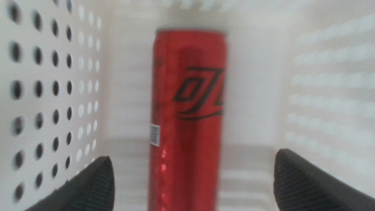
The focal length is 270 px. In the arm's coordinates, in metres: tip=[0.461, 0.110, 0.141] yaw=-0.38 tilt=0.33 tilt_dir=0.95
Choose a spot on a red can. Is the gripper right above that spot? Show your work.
Red can: at (187, 117)
Where the gripper would land: (186, 148)
Error right in the image ≈ 0.001 m
Error up in the image ≈ 0.021 m
Image right, in the arm's axes = (cos(yaw), sin(yaw)) = (cos(-0.38), sin(-0.38)) = (0.929, -0.371)
Image up, in the arm's axes = (-sin(yaw), cos(yaw)) = (0.371, 0.929)
Move = error right × image right + error up × image up = 0.001 × (0.929, -0.371) + 0.021 × (0.371, 0.929) = (0.009, 0.019) m
Goal = tip + move = (0.461, 0.110) + (0.009, 0.019) = (0.470, 0.129) m
Length of the move = √(0.009² + 0.019²) = 0.021 m
Lined up (within 0.02 m)? 0.021 ≥ 0.02, so no
